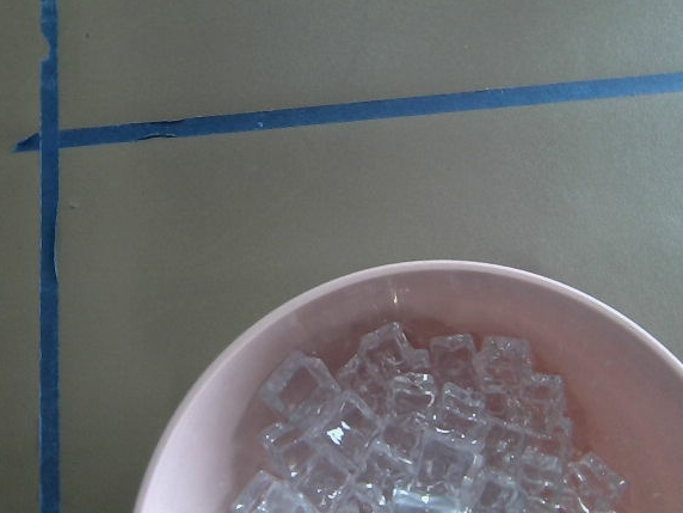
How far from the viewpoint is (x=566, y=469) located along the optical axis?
0.234m

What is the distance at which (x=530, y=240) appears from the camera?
285mm

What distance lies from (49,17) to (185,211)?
13.8cm

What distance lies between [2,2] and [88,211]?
134mm

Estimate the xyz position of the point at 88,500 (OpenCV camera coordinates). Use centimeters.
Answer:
(-12.5, 12.1, 27.2)

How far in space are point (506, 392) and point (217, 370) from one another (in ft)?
0.417

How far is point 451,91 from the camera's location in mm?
296

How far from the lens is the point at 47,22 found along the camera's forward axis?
0.305m

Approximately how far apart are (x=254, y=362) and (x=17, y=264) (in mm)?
166

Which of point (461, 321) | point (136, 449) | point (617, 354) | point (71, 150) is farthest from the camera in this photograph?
point (71, 150)

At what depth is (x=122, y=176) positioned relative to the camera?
0.960ft

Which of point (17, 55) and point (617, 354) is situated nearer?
point (617, 354)

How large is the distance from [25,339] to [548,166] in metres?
0.286

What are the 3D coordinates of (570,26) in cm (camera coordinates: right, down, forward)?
(12.3, -12.4, 29.9)

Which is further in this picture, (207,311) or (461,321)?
(207,311)

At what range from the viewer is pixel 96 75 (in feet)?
0.985

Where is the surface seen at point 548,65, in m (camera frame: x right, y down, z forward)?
(0.111, -0.102, 0.297)

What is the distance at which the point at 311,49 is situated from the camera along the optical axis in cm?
30.0

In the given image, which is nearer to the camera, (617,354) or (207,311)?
(617,354)

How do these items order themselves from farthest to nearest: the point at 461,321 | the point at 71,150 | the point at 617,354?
the point at 71,150 → the point at 461,321 → the point at 617,354

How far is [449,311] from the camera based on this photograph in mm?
224

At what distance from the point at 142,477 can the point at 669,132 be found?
1.057ft

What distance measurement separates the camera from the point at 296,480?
23.1cm
